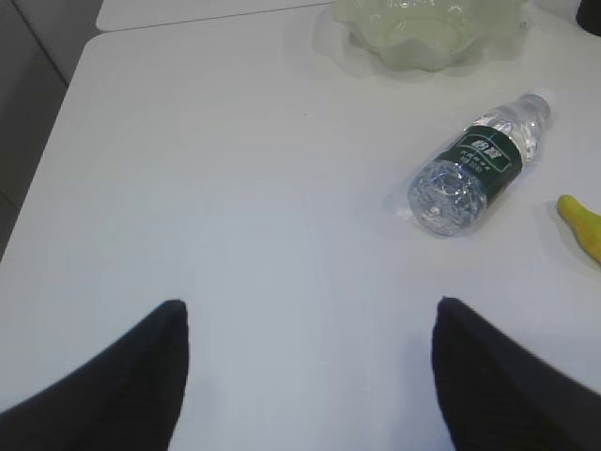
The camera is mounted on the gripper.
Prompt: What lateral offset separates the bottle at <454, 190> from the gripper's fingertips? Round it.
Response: right 5 inches

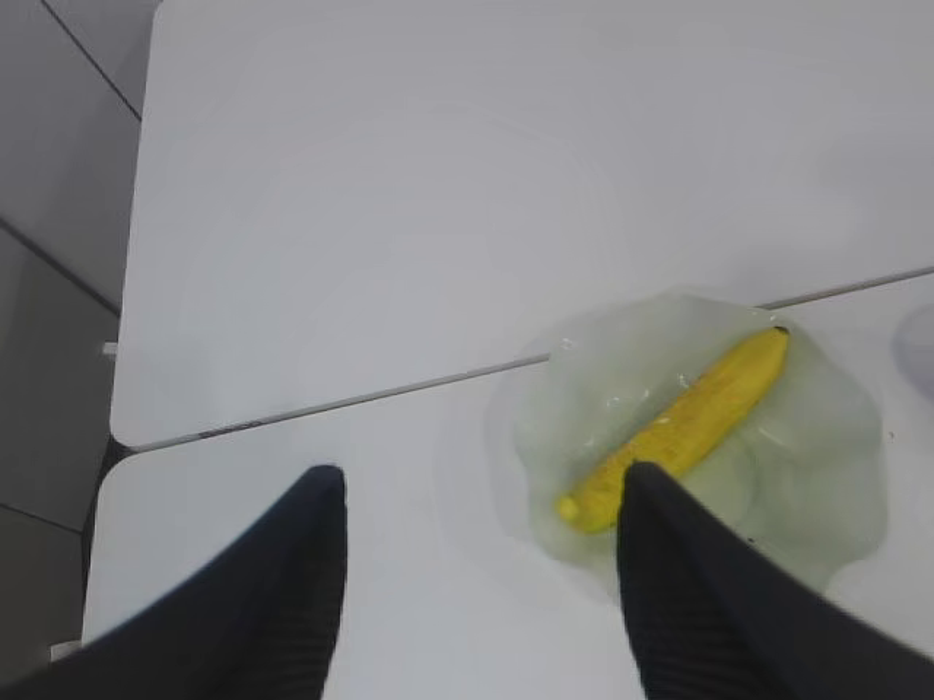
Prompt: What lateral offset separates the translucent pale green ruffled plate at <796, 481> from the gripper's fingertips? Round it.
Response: right 8 inches

